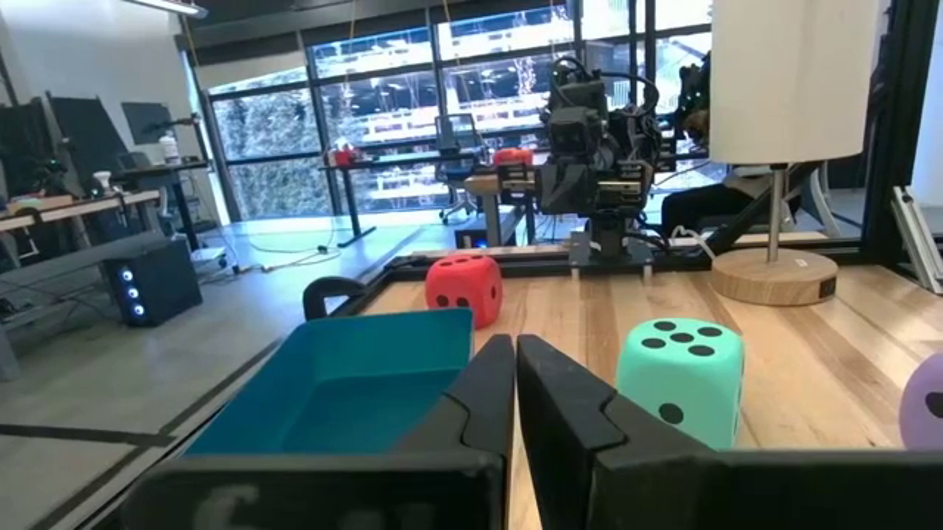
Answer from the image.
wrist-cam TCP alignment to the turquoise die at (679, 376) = Right by 13.1 centimeters, down by 12.6 centimeters
